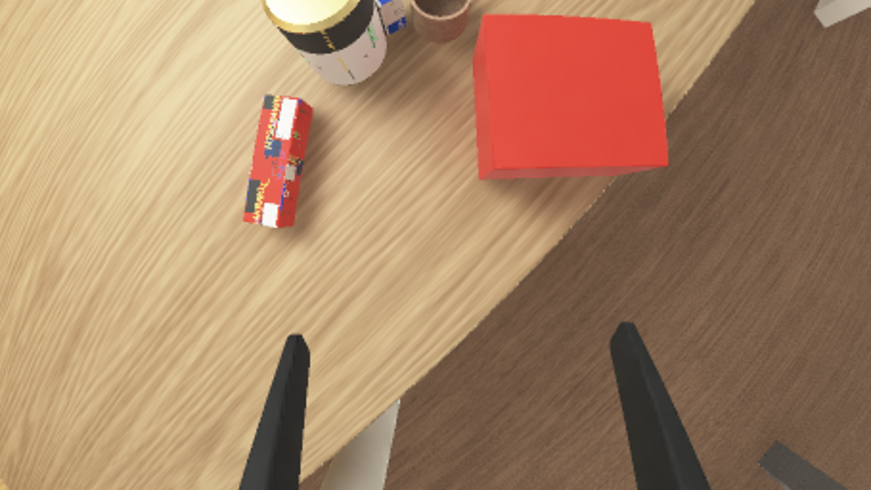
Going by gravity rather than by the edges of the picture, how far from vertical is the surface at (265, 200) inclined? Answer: around 90°
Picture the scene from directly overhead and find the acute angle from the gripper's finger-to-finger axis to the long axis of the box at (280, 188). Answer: around 80°
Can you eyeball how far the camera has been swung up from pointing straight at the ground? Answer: around 5°
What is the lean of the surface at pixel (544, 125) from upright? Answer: around 90°
